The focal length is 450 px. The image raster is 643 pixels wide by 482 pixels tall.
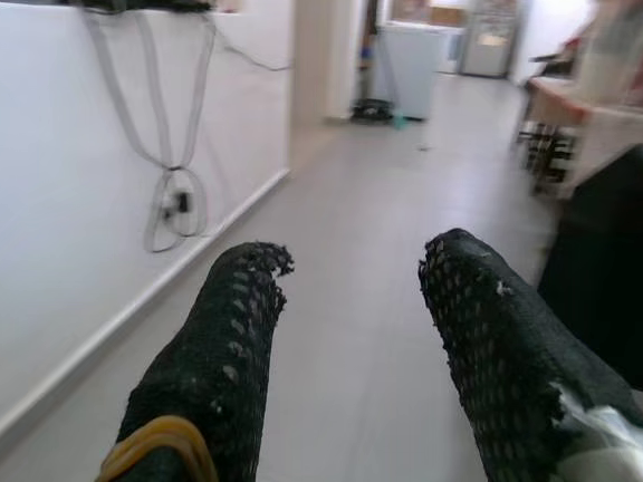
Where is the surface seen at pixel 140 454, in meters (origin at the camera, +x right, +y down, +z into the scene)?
(-0.025, 0.029, 0.061)

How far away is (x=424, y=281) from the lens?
0.329ft

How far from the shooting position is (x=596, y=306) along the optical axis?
0.904 metres

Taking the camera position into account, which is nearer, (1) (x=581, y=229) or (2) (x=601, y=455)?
(2) (x=601, y=455)

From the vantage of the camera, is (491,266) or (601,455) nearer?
(601,455)

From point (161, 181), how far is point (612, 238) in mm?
1068

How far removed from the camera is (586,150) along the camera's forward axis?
109.7cm

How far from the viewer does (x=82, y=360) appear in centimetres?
107.1

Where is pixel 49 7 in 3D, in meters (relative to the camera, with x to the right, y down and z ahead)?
(-0.499, -0.430, 0.805)

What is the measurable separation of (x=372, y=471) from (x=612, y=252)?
63.9 centimetres

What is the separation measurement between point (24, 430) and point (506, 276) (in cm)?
115.8

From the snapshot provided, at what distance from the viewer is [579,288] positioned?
2.986ft

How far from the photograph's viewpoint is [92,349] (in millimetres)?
1097

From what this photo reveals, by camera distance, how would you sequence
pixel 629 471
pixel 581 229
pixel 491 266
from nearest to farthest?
pixel 629 471 → pixel 491 266 → pixel 581 229

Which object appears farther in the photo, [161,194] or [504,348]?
[161,194]

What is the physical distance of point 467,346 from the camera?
79mm

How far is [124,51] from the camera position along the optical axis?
0.989 m

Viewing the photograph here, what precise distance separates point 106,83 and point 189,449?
107.1cm

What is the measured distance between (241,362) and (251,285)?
17 millimetres

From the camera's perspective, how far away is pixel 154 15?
1052mm

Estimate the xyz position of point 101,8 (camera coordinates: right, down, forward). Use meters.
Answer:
(-0.452, -0.477, 0.899)

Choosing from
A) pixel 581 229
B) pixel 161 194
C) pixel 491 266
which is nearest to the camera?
pixel 491 266

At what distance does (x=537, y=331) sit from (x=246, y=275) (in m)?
0.048
